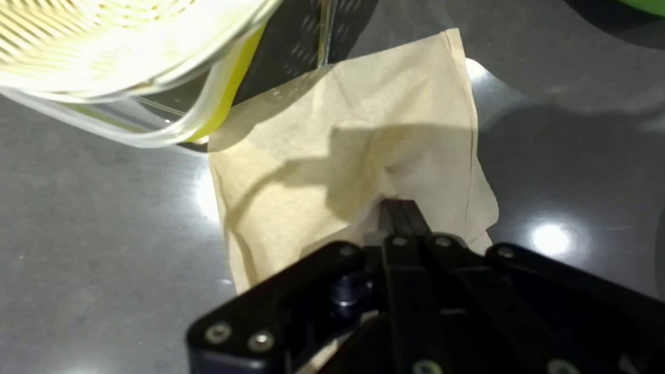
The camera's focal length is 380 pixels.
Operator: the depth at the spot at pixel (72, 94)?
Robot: 12.1 cm
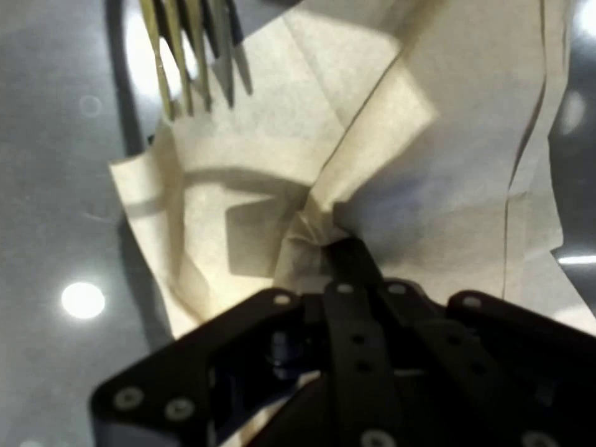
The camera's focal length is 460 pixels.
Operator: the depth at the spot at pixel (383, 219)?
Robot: 16.6 cm
